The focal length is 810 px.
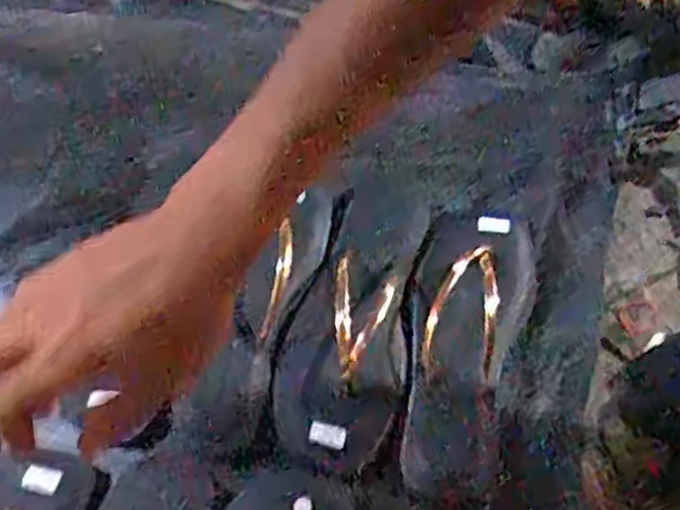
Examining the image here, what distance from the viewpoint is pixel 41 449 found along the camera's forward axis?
55.2cm

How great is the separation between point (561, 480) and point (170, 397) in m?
0.289

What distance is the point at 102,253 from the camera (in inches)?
24.54

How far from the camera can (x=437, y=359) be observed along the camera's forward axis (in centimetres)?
59.2

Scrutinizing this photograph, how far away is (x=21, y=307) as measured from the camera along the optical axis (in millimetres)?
616

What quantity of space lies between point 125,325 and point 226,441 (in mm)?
118

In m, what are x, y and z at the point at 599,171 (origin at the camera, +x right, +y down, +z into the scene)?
(0.217, -0.070, 0.675)

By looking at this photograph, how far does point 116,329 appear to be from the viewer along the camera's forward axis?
602 mm

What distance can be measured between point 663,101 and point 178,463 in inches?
19.18

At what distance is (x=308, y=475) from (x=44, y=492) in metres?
0.174

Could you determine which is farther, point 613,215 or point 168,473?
point 613,215

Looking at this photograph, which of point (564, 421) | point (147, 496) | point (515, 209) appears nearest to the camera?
point (147, 496)

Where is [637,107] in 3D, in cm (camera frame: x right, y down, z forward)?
(25.0, -12.4, 67.6)

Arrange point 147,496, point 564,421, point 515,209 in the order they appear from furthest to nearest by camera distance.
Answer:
point 515,209
point 564,421
point 147,496

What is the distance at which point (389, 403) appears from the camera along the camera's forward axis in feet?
1.905

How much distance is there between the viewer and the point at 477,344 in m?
0.598

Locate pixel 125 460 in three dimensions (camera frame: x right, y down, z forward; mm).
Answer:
(-145, 139, 547)

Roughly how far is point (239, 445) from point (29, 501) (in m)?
0.139

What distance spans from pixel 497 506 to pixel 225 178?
315 mm

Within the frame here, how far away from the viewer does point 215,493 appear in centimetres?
53.9

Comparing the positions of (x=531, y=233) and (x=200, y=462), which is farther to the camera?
(x=531, y=233)

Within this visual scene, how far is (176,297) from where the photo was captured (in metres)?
0.610

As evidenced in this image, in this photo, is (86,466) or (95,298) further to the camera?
(95,298)
